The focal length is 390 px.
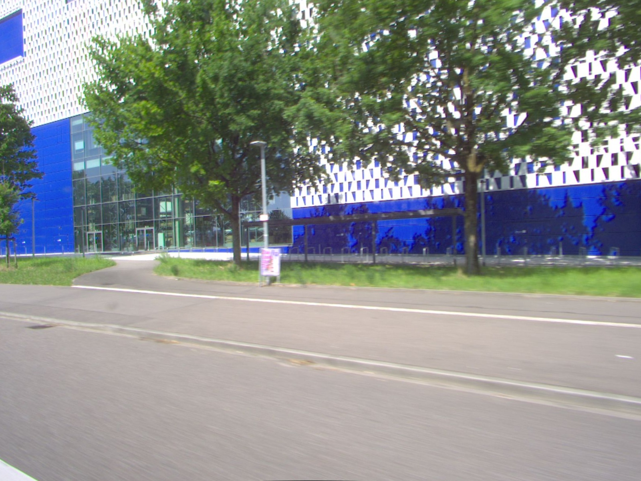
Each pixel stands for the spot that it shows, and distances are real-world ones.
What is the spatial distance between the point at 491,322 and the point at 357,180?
2391cm

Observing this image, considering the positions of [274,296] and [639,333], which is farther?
[274,296]

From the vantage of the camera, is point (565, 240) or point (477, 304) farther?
point (565, 240)

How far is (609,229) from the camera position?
23.7 meters

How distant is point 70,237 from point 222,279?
40142 mm

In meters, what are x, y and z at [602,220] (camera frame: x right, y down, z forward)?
(16.67, -1.15, 23.80)

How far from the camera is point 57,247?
4644 centimetres

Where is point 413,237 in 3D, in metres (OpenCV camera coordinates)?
(6.67, -0.18, 28.49)

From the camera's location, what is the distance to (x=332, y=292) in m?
11.1

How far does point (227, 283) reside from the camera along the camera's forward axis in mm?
13913

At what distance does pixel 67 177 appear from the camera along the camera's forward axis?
45.5 metres

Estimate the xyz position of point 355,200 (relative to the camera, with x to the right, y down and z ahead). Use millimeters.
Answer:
(2704, -2974, 30330)

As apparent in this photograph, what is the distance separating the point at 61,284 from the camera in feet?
47.5

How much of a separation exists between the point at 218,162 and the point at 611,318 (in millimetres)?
16803

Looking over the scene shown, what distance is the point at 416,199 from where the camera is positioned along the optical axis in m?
28.4

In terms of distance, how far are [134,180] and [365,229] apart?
16420mm

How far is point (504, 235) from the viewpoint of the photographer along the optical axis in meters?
26.0

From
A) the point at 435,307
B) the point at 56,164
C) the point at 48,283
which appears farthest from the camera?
the point at 56,164

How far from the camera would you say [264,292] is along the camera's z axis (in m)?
11.6

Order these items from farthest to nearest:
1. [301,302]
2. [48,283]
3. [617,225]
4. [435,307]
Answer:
[617,225]
[48,283]
[301,302]
[435,307]

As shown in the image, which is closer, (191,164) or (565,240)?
(191,164)

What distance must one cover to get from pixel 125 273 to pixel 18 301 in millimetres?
6782

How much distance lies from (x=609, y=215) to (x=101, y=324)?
88.1ft
